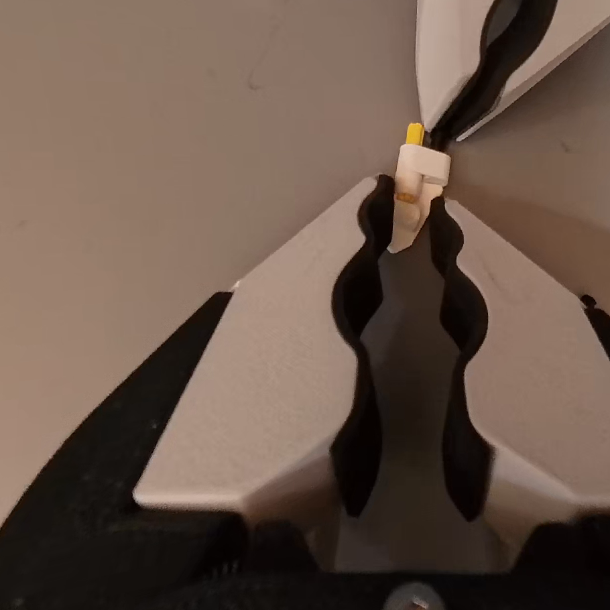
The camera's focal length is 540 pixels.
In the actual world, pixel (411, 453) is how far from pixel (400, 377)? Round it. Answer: Somewhere around 2 centimeters.
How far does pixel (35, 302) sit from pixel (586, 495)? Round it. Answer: It comes to 12 centimeters.
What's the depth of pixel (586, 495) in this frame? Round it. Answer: I'd say 6 centimeters.
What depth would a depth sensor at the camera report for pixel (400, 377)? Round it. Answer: It's 14 centimeters away.
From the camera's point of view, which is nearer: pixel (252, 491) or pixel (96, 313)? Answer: The closer one is pixel (252, 491).
